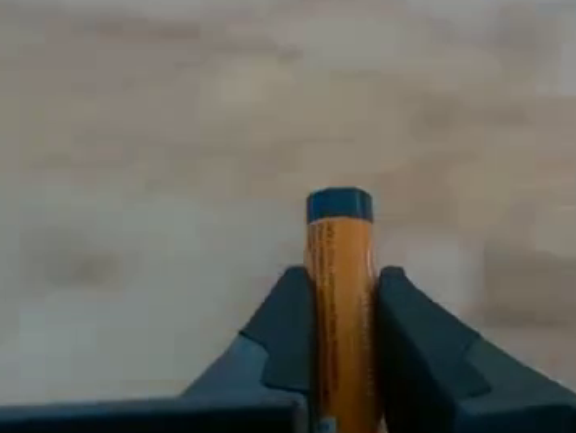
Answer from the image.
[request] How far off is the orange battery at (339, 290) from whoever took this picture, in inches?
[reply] Depth: 3.8 in.
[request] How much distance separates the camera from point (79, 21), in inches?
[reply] The depth is 5.6 in.
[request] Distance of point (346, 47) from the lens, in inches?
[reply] Around 5.5 in.
